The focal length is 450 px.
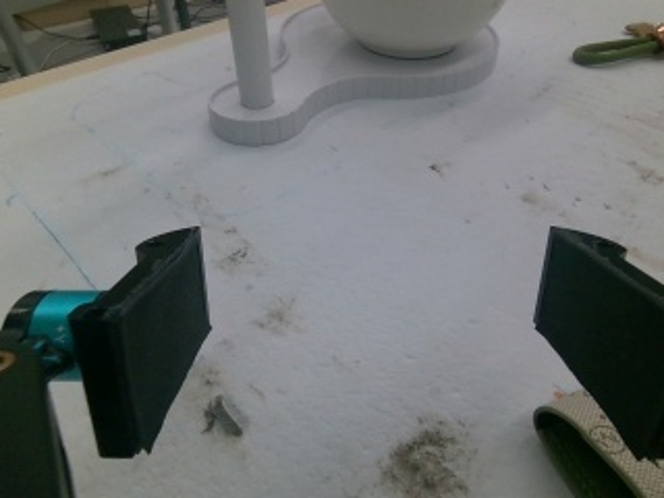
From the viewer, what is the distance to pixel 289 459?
134 millimetres

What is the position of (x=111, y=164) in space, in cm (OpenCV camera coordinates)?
(-12.0, -4.6, 24.3)

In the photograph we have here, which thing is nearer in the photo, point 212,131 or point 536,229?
point 536,229

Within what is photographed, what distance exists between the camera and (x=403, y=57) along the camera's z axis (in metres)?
0.310

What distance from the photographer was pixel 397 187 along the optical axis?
0.233 m

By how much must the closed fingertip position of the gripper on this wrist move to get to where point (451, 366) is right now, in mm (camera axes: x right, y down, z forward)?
(32, 35, 46)

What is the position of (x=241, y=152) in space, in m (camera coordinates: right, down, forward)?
(-0.051, -0.055, 0.254)

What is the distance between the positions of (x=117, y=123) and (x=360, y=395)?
0.226 metres

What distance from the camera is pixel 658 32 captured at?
0.364m

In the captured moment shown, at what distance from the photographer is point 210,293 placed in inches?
7.10

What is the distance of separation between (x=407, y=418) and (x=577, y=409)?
50 millimetres

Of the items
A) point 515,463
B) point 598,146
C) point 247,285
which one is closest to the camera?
point 515,463

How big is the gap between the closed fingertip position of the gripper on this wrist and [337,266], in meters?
0.080

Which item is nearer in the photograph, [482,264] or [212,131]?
[482,264]

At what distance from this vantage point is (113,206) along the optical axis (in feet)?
0.715

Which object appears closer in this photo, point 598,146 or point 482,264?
point 482,264

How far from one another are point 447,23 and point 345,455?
0.255 meters

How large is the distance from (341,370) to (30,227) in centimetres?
16.0

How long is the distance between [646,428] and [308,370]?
0.337 ft

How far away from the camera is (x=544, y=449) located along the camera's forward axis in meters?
0.138

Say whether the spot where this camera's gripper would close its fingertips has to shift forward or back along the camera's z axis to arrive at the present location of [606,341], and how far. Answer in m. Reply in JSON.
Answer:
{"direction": "back", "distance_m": 0.029}

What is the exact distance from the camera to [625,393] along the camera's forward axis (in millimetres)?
79

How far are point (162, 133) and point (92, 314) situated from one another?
0.224 metres

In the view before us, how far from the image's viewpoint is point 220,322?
17.0cm

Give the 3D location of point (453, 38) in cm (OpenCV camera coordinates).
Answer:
(7.9, -13.8, 29.2)

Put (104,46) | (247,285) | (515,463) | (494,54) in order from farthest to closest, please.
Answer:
(104,46) > (494,54) > (247,285) > (515,463)

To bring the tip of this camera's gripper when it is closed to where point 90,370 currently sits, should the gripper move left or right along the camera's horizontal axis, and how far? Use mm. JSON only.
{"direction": "left", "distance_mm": 47}
